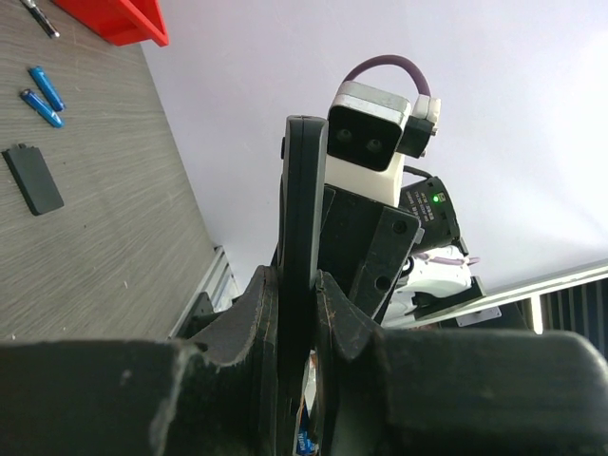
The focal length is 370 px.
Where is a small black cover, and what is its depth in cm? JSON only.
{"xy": [30, 171], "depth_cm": 31.4}
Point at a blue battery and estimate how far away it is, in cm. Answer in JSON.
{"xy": [36, 73], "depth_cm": 35.1}
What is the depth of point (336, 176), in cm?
22.4
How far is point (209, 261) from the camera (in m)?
0.739
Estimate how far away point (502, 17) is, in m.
0.717
